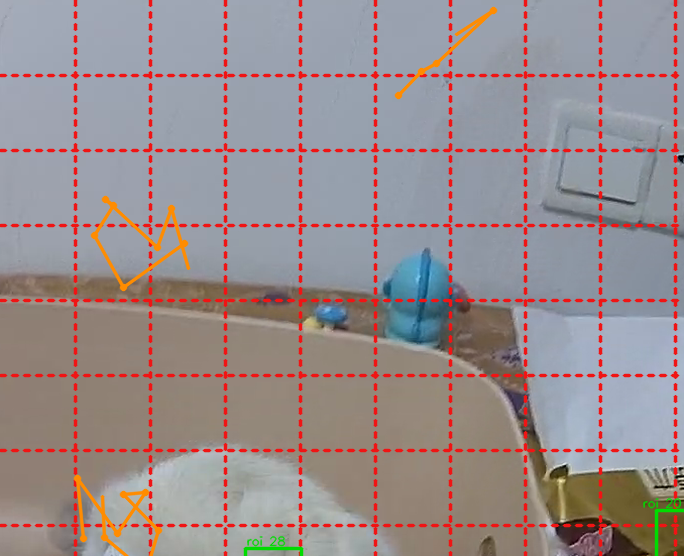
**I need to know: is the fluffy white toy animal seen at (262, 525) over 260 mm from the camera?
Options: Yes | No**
No

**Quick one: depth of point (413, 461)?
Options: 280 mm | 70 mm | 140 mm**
280 mm

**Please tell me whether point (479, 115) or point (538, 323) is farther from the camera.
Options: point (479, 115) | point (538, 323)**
point (479, 115)

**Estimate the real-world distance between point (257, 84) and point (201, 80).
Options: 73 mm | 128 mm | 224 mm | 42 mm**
42 mm

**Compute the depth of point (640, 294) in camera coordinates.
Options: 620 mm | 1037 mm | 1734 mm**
620 mm

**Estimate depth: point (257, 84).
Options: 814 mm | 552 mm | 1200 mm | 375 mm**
552 mm

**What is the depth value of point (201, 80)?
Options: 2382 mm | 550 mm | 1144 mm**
550 mm

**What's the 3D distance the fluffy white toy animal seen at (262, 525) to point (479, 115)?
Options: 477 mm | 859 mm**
477 mm

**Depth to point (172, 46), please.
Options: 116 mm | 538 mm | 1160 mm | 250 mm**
538 mm

